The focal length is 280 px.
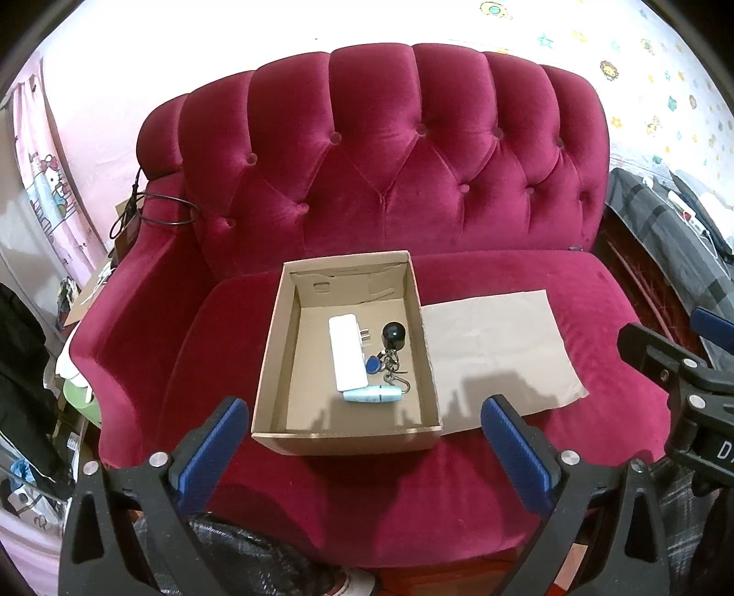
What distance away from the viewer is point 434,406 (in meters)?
0.307

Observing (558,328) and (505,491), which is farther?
(558,328)

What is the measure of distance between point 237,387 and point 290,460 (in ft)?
0.544

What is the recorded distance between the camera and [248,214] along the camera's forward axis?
22.92 inches

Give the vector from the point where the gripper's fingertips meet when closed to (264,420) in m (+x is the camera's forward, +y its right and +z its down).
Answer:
(0.192, -0.118, 0.095)

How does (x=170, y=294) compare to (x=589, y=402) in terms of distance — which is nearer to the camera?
(x=589, y=402)

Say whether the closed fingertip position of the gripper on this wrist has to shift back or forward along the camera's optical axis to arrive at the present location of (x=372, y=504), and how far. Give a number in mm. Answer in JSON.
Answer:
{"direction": "forward", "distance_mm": 186}

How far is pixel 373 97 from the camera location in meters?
0.440

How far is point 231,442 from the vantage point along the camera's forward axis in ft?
0.292

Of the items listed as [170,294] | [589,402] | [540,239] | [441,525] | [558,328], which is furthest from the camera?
[540,239]

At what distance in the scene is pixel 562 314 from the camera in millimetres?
463

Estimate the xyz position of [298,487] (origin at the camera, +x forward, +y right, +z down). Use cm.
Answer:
(33.9, -8.5, 24.0)

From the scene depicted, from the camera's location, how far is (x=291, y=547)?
0.913 feet

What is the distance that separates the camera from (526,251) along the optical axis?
599 mm

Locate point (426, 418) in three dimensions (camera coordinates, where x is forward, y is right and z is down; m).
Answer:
(0.355, 0.091, 0.138)

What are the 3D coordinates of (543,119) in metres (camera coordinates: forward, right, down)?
(0.416, 0.416, -0.444)

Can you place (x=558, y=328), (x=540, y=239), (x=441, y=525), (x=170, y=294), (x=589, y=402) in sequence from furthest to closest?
1. (x=540, y=239)
2. (x=170, y=294)
3. (x=558, y=328)
4. (x=589, y=402)
5. (x=441, y=525)

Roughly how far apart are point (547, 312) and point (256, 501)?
60.5 cm

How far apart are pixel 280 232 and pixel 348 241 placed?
0.159 meters

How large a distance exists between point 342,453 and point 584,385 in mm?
424

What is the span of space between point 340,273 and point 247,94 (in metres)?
0.458

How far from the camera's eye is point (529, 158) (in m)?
0.475

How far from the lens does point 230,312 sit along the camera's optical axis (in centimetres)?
58.2

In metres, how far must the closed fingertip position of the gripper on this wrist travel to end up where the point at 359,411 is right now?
0.297

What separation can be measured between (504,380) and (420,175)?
425 mm

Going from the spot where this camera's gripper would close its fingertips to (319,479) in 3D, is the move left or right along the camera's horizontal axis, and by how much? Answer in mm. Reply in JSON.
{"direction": "left", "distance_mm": 56}

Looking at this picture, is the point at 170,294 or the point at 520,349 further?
the point at 170,294
